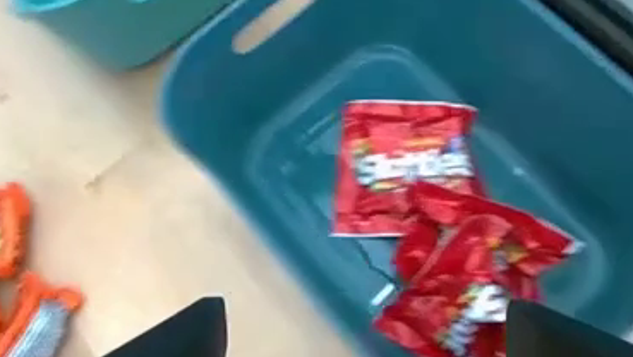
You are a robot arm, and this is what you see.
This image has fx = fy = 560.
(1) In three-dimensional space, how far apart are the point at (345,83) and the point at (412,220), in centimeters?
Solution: 8.7 cm
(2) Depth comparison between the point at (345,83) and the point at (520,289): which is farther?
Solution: Looks like the point at (345,83).
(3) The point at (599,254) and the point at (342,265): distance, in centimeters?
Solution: approx 12.1 cm
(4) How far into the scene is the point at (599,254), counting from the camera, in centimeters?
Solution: Maybe 25.6 cm.
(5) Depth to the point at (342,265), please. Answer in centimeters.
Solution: 27.4 cm from the camera.
